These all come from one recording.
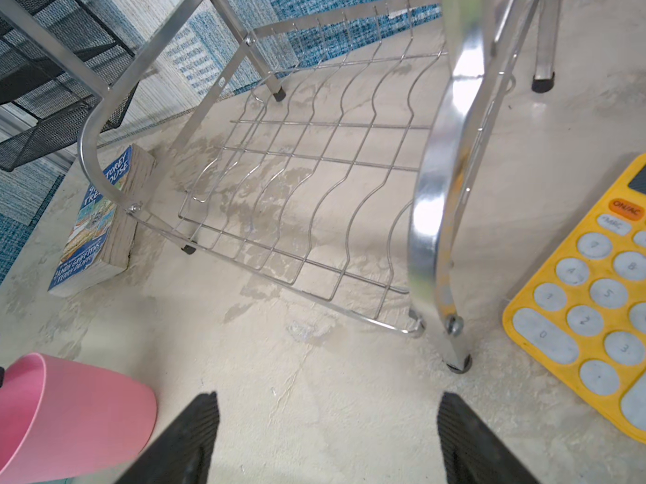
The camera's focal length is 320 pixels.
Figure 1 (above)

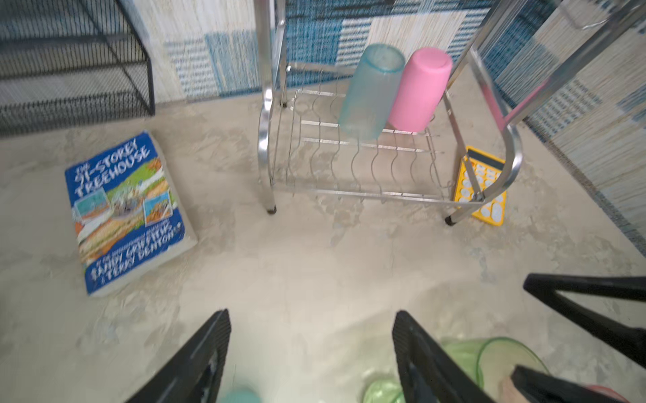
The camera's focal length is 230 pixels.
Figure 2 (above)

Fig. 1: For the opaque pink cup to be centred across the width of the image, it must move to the right.
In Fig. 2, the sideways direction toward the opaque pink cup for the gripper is right.
